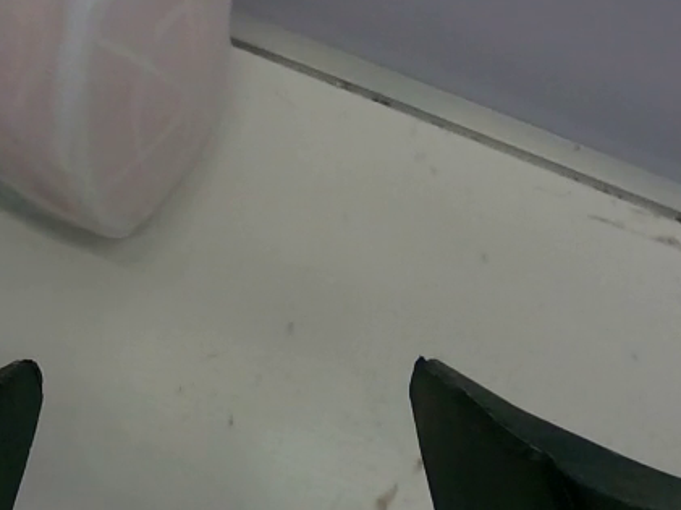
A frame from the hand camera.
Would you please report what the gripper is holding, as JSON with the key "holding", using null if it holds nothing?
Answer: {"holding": null}
Tool tip moves 4.8 inches along its heading. Still short of the spot at (25, 55) afterwards?
Answer: yes
L/R offset to the spot at (25, 55) from the tips? [inches] Digits only. Use signs: + is left.
Answer: 3.8
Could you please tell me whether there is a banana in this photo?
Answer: No, there isn't.
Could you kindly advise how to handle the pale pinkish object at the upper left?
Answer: Please grip it gently and lift it slowly, as its material and contents aren't clear.
